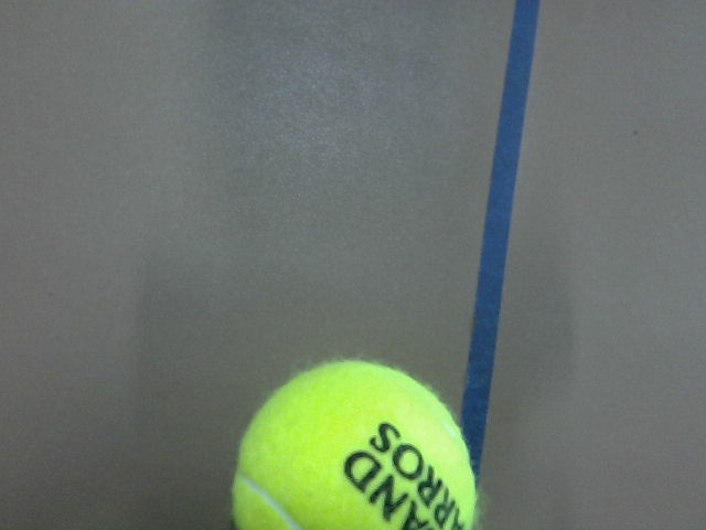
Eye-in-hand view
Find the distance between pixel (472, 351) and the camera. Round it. Looks like 0.19 meters.
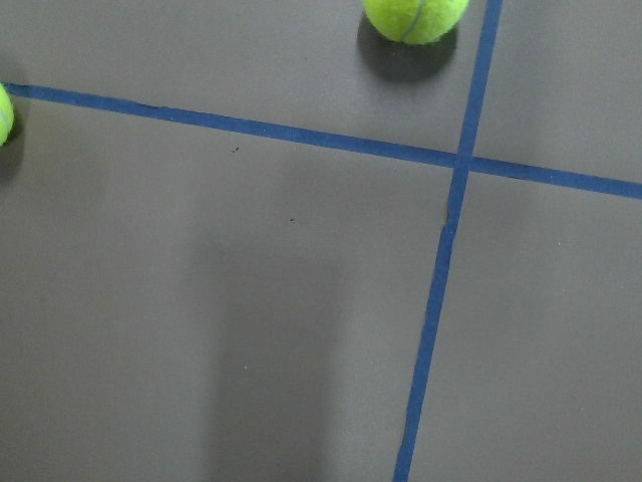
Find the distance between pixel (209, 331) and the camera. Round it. Looks like 0.34 meters.
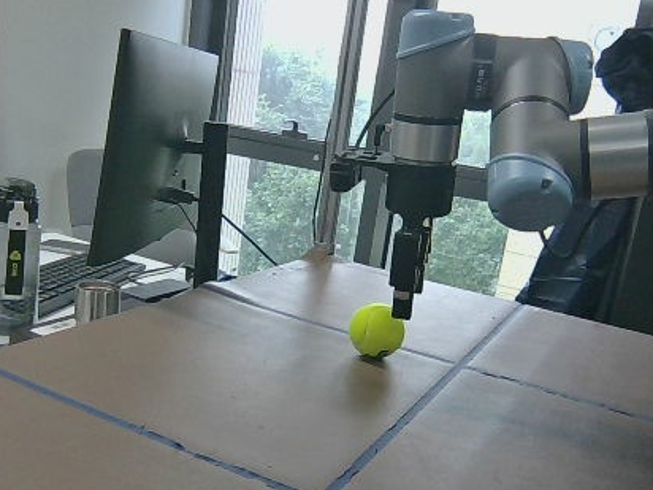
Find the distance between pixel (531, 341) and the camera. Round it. Looks like 1.07 meters.
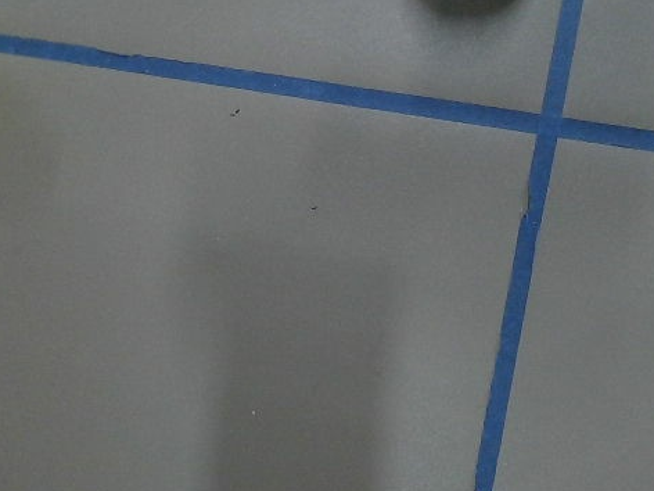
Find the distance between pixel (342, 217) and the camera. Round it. Looks like 0.33 meters.
